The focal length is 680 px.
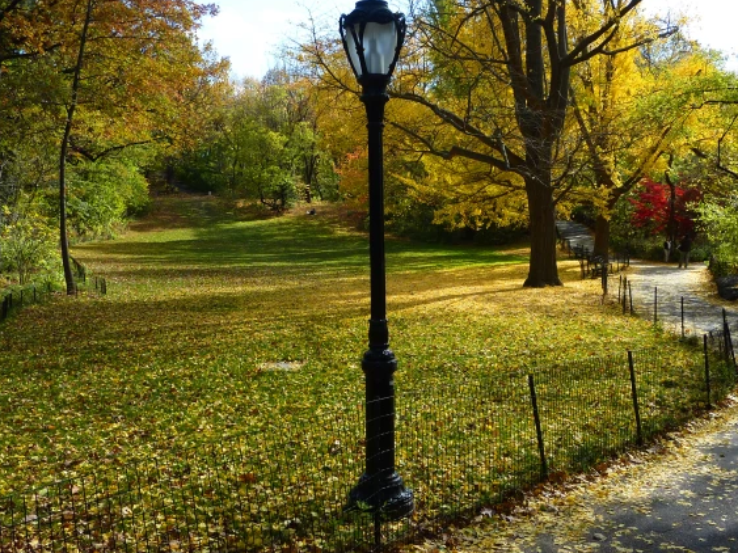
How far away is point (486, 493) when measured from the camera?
6940 millimetres

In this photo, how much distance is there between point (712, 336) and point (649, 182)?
21829mm

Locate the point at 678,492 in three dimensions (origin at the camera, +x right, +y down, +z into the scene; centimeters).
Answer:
(330, 230, 710)

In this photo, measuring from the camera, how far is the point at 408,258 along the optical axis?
1494 inches

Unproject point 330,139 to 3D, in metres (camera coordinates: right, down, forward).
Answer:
(-1.96, -7.15, 35.94)

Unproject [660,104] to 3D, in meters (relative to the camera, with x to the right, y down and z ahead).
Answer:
(9.36, -5.55, 21.52)

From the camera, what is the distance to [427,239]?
48.1m

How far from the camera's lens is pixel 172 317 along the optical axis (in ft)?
59.3

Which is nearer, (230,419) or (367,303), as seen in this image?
(230,419)

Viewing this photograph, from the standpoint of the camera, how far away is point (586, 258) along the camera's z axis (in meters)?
30.6

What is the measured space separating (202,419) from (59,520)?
3.19 metres

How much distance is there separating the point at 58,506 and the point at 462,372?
6.65m

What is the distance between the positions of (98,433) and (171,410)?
1.12 m

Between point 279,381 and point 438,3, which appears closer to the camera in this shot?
point 279,381

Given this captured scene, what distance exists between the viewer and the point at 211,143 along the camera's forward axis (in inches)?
2774

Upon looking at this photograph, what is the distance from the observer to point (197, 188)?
79.7 meters

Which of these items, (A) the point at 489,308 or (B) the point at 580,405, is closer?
(B) the point at 580,405

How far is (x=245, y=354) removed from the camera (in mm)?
13587

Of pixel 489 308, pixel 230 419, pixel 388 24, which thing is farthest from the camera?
pixel 489 308

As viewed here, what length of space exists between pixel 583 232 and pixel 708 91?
73.1 ft

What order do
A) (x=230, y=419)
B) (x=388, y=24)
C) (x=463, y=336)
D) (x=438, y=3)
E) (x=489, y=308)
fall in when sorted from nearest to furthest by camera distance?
(x=388, y=24), (x=230, y=419), (x=463, y=336), (x=489, y=308), (x=438, y=3)

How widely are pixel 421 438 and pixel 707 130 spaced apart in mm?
22217

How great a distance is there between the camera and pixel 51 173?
79.8ft
